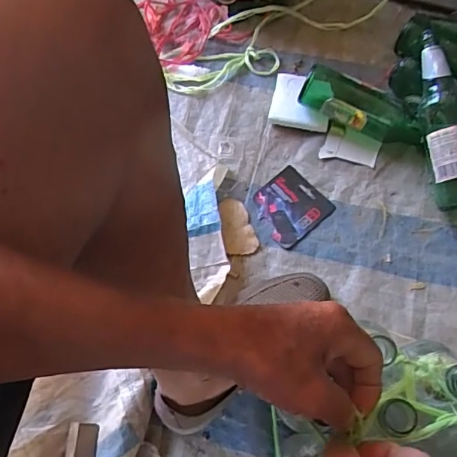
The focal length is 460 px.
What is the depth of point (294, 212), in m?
0.714
